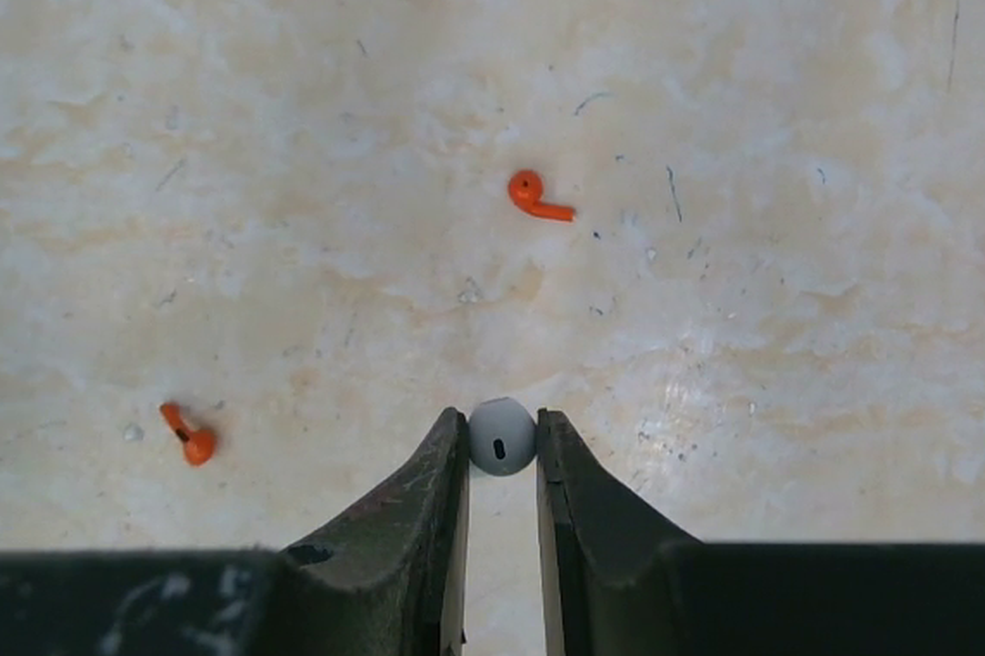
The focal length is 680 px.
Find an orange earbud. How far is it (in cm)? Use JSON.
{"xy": [525, 185], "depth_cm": 29.4}
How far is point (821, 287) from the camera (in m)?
0.304
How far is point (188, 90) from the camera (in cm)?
29.9
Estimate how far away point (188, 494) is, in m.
0.315
